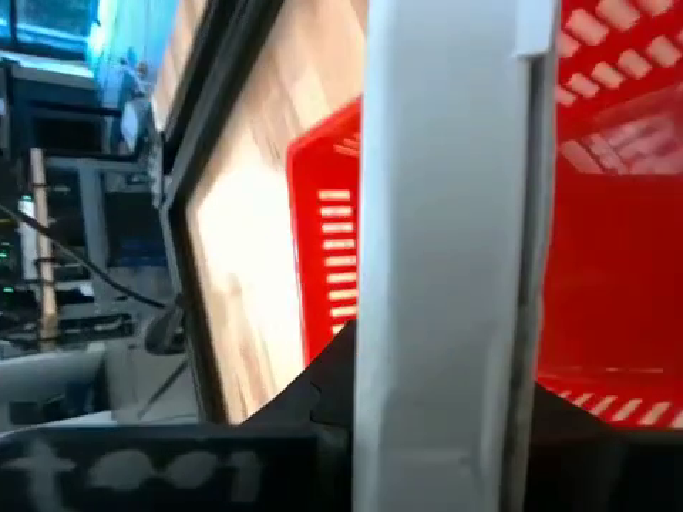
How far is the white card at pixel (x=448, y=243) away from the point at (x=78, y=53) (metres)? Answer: 5.275 metres
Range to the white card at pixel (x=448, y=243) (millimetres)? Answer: 49 millimetres
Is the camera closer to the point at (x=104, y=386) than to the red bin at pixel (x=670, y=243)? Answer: no
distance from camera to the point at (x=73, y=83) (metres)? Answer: 4.194 metres
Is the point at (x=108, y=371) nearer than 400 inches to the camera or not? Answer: yes
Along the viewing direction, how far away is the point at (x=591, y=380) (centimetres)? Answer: 14.0 centimetres
